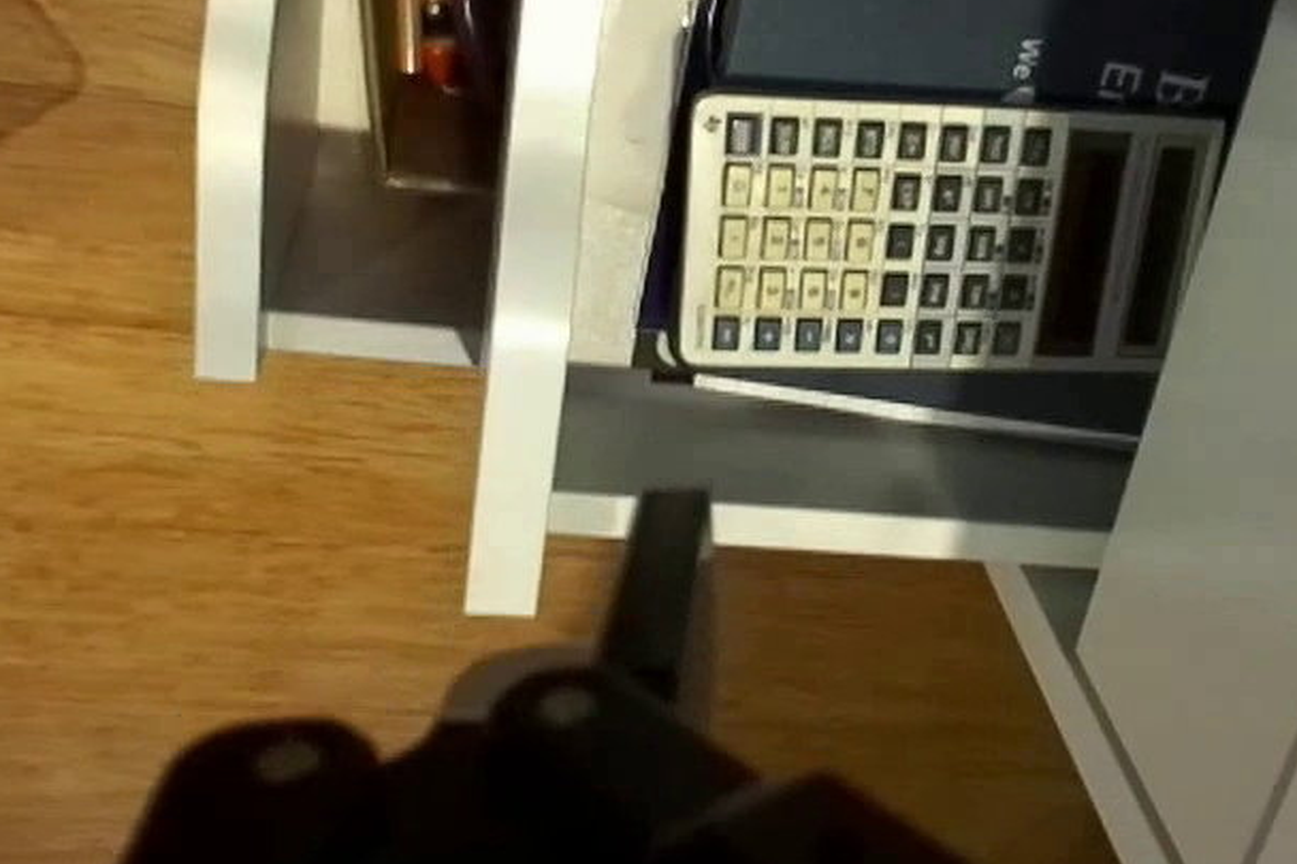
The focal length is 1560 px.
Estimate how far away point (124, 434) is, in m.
0.937
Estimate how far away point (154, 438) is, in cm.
94.2
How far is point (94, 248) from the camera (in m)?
0.884
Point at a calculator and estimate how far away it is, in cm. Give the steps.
Pixel: (920, 233)
Edge pixels: (943, 369), (955, 103)
Apparent size = √((955 - 943)² + (369 - 103)²) = 266 px
Actual size ≈ 7.0 cm
Distance = focal length · actual size / apparent size = 1560 · 7.0 / 266 = 41.1 cm
